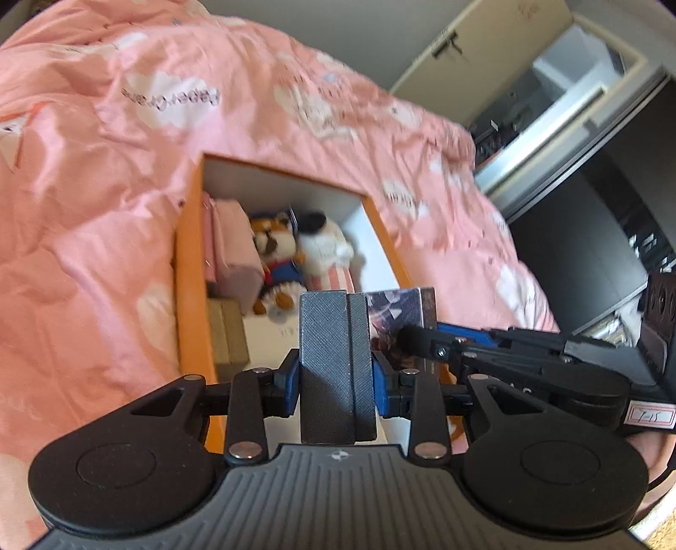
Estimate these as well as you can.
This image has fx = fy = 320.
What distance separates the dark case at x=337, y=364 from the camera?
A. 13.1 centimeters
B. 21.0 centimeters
A
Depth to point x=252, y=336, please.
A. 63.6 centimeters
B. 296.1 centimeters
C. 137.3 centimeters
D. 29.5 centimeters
D
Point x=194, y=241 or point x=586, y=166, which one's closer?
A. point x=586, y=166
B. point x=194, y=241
B
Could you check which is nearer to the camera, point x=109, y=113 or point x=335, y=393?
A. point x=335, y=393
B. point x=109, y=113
A
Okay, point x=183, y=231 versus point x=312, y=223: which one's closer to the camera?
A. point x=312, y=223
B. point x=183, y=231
B
